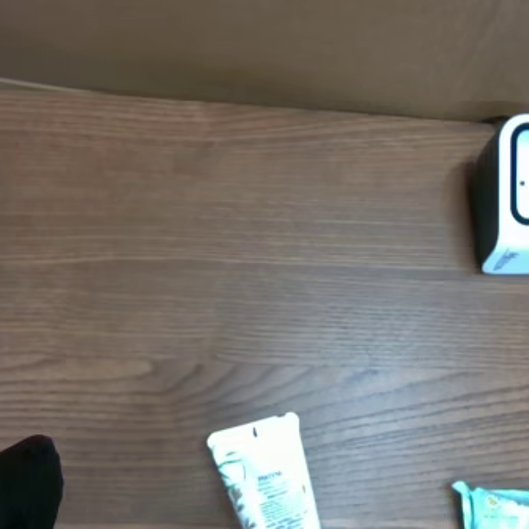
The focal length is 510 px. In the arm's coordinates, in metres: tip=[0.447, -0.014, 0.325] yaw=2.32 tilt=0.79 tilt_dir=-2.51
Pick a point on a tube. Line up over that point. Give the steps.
Tube: pixel (257, 449)
Spot straight below the gripper: (267, 459)
Error right in the picture ≈ -0.008 m
Error up in the picture ≈ 0.007 m
Picture right, in the arm's axes = (cos(yaw), sin(yaw)) = (cos(2.32), sin(2.32)) = (-0.681, 0.732)
Picture up, in the arm's axes = (-sin(yaw), cos(yaw)) = (-0.732, -0.681)
Move = error right × picture right + error up × picture up = -0.008 × (-0.681, 0.732) + 0.007 × (-0.732, -0.681) = (0.000, -0.011) m
New position = tip + move = (0.447, -0.014) + (0.000, -0.011) = (0.447, -0.025) m
Distance to move = √(0.000² + (-0.011)²) = 0.011 m
Already lined up (within 0.02 m)? 0.011 < 0.02, so yes
